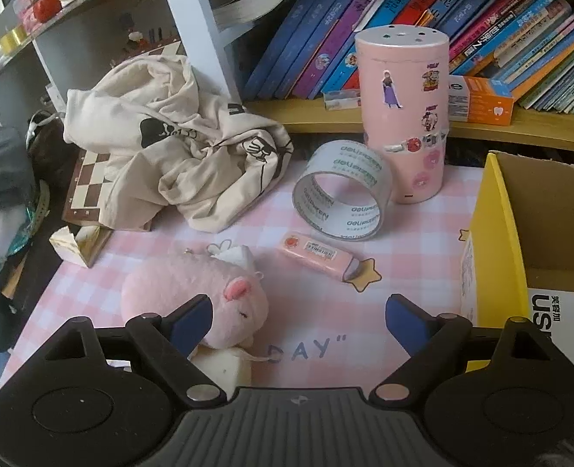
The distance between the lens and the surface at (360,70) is 246 mm.
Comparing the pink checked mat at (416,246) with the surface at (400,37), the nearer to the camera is the surface at (400,37).
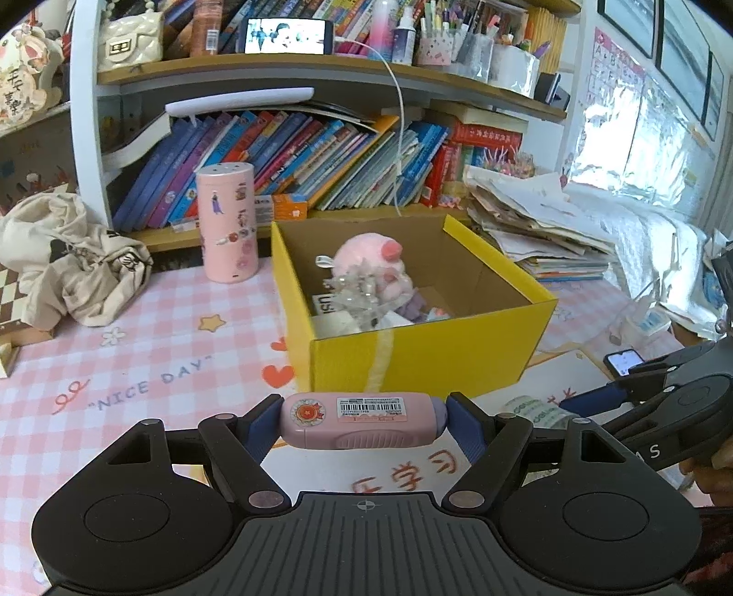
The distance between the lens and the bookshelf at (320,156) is 567 mm.
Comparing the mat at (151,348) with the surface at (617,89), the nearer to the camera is the mat at (151,348).
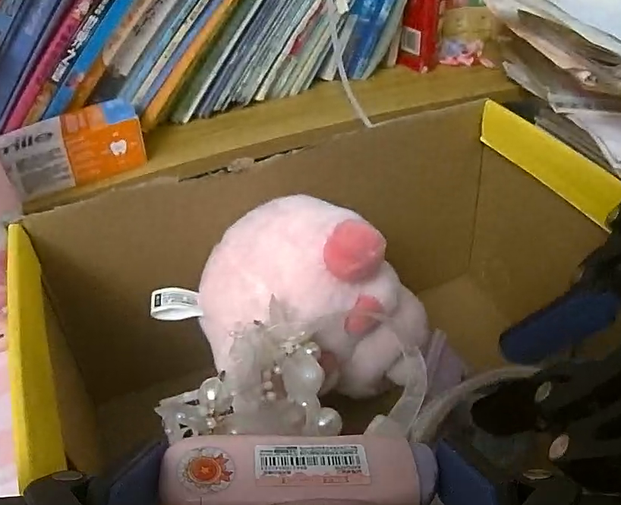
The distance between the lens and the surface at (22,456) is 121 mm.
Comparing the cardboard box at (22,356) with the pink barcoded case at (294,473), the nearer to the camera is the pink barcoded case.
